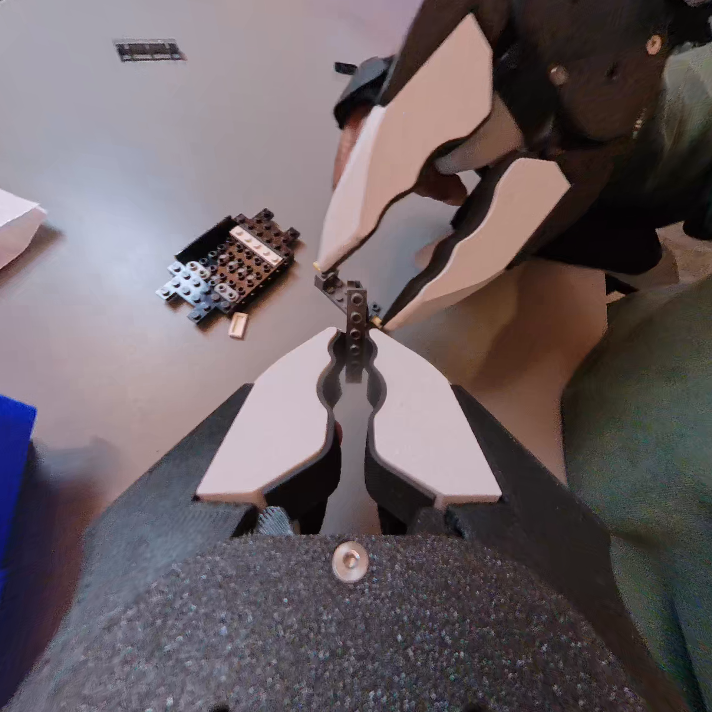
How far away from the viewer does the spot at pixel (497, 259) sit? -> 12.3 cm.
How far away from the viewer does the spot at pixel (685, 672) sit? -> 14.8 cm.
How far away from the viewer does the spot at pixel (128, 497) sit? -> 6.3 cm.
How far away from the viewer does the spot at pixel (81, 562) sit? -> 13.5 cm.
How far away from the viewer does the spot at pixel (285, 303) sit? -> 20.2 cm.
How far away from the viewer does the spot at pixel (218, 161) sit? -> 23.2 cm.
